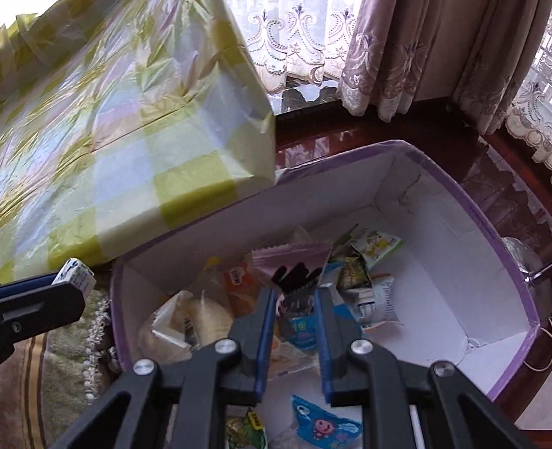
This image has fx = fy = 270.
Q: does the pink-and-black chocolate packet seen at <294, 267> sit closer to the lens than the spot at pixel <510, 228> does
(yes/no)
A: yes
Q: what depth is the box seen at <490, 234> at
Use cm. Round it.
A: 19
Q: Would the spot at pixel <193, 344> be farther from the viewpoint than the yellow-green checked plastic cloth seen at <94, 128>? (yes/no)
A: no
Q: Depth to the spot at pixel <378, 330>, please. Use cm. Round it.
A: 26
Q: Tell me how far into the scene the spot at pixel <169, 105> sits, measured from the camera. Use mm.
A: 242
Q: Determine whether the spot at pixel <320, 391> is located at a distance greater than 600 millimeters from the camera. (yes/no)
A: no
